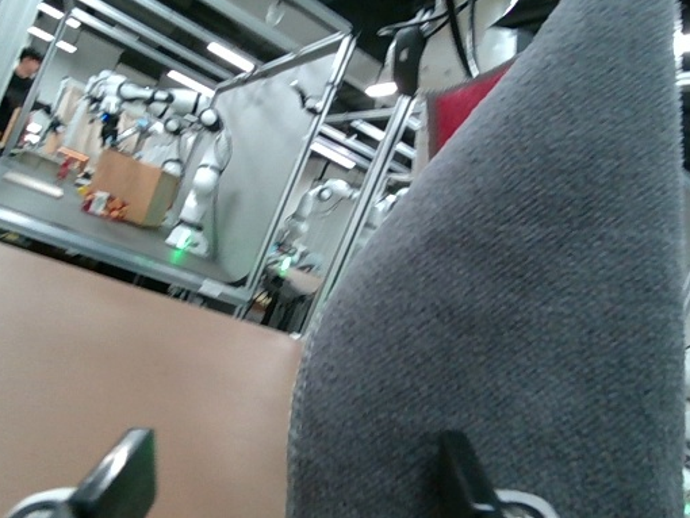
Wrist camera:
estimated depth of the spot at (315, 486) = 146 mm
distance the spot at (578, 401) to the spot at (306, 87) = 2643 mm
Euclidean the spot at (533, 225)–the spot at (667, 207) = 36 mm
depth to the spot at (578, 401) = 138 mm
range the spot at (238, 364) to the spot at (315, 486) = 981 mm
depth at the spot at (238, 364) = 1091 mm
